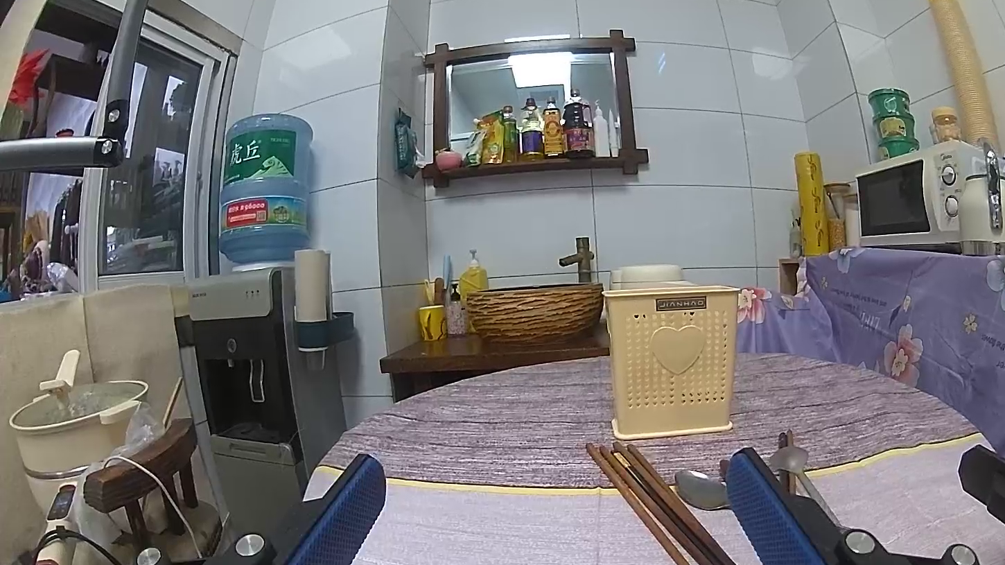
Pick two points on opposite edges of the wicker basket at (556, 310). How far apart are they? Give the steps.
Real span ≈ 13.5 cm
Edges: (534, 287), (537, 342)
Span in pixels = √((537 - 534)² + (342 - 287)²) = 55 px
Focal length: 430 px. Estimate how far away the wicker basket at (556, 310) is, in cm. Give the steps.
Distance from the camera = focal length × real span / span in pixels = 430 × 13.5 / 55 = 105.5 cm
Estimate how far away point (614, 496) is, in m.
0.322
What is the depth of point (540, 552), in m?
0.256
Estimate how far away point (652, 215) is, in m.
1.403
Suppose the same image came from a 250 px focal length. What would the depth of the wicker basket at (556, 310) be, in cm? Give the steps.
Distance from the camera = focal length × real span / span in pixels = 250 × 13.5 / 55 = 61.4 cm
